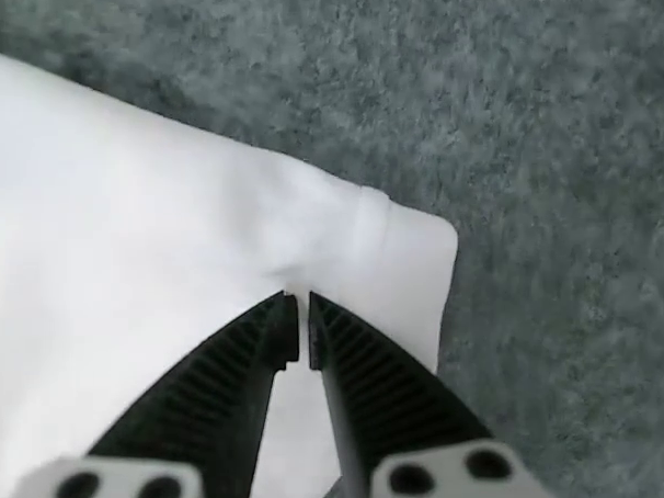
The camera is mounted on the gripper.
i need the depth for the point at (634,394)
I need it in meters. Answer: around 0.172 m
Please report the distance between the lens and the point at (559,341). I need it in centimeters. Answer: around 16.3 cm
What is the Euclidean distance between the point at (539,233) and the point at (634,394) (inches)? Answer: around 2.8 in
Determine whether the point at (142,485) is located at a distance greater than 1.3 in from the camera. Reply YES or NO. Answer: YES
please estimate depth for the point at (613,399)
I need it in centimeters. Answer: around 17.2 cm
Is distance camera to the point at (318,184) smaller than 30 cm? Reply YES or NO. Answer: YES
